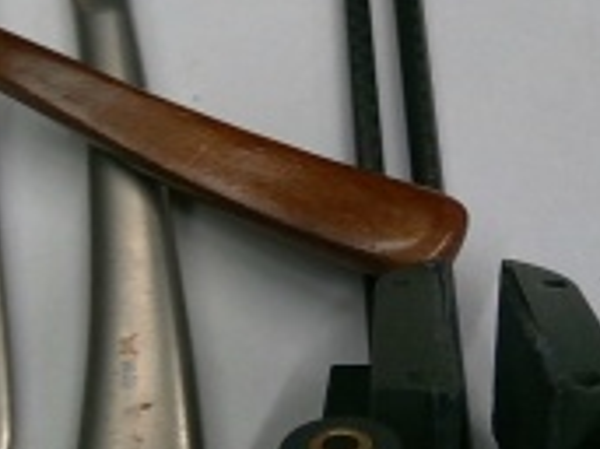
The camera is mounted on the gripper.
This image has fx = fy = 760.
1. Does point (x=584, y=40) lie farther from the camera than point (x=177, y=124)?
yes
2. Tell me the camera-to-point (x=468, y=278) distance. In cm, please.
approximately 12.6 centimetres
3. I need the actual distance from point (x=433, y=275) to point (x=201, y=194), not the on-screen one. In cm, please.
approximately 4.2 centimetres
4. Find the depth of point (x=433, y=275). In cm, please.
approximately 9.8 centimetres
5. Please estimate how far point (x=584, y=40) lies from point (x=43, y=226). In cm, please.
approximately 11.2 centimetres
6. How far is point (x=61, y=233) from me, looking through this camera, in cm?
approximately 13.1 centimetres
